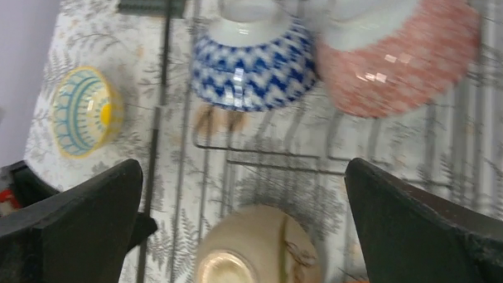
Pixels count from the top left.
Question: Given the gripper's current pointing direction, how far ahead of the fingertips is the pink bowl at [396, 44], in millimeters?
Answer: 97

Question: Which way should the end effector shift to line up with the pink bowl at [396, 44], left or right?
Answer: right

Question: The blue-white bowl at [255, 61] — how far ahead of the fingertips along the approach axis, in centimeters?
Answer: 12.0

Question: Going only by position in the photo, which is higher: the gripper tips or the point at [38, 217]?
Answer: The gripper tips

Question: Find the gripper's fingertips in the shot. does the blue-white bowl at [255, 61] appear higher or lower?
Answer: Higher

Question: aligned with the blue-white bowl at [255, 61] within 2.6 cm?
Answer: No

